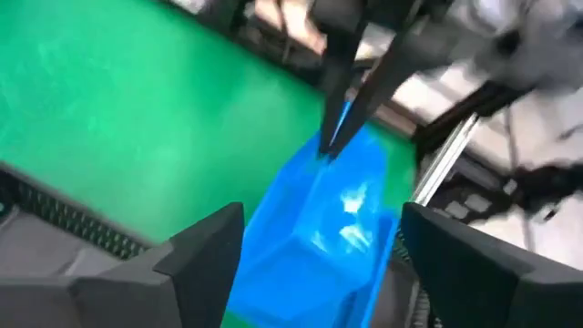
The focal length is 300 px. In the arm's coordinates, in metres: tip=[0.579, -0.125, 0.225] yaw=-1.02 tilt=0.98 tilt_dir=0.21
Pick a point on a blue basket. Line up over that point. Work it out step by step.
Blue basket: pixel (311, 254)
Going straight down, the gripper lands at: (202, 294)
Error right in the picture ≈ 0.022 m
Error up in the picture ≈ 0.000 m
Picture right, in the arm's axes = (cos(yaw), sin(yaw)) = (cos(-1.02), sin(-1.02)) = (0.523, -0.852)
Picture up, in the arm's axes = (-sin(yaw), cos(yaw)) = (0.852, 0.523)
Move = error right × picture right + error up × picture up = 0.022 × (0.523, -0.852) + 0.000 × (0.852, 0.523) = (0.012, -0.019) m
New position = tip + move = (0.579, -0.125) + (0.012, -0.019) = (0.591, -0.144) m
Length of the move = √(0.012² + (-0.019)²) = 0.022 m
Lined up before the move (within 0.02 m)? 0.022 ≥ 0.02, so no
